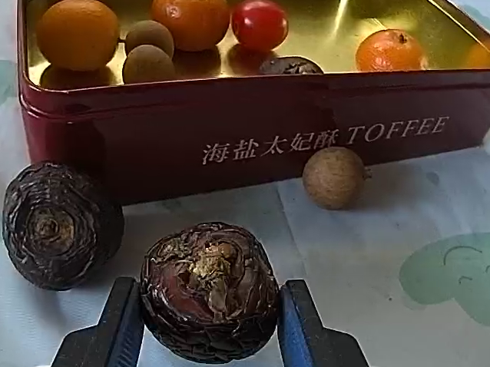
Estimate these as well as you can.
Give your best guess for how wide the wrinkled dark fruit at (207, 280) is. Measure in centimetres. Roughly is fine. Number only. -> 3
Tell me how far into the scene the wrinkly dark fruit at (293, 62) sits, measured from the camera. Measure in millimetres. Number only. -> 213
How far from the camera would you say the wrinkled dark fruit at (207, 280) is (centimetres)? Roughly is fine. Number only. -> 11
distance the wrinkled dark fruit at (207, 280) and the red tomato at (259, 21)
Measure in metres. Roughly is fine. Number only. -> 0.17
